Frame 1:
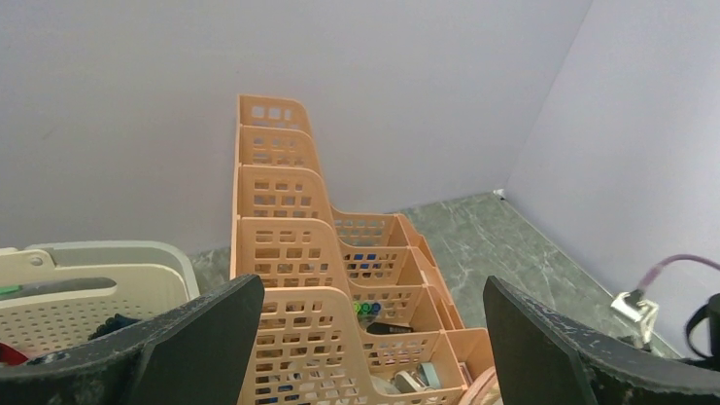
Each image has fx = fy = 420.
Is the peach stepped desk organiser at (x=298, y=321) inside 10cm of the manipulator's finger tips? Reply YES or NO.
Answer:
NO
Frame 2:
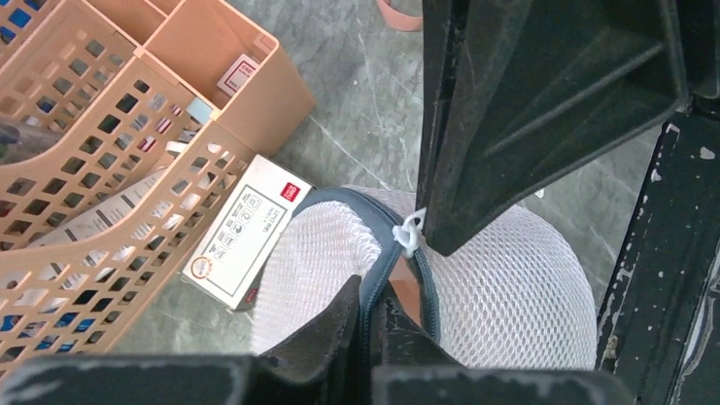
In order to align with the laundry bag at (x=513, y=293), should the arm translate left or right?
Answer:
Right
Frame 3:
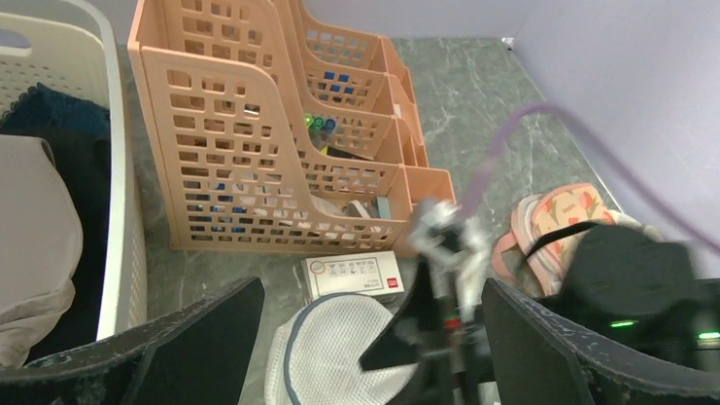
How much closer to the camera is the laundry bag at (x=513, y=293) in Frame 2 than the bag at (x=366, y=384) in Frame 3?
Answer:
24.7cm
